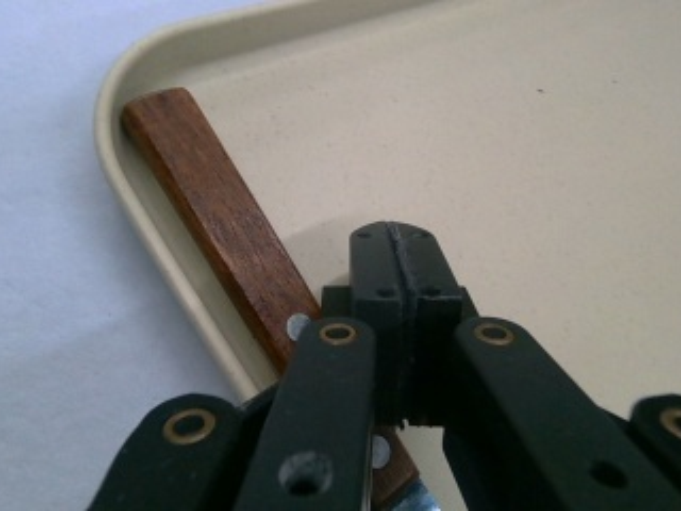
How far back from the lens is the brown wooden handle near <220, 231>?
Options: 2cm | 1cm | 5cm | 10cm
10cm
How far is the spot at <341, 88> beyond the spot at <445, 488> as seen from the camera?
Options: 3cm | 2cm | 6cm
3cm
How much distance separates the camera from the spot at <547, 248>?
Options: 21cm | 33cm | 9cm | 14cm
14cm
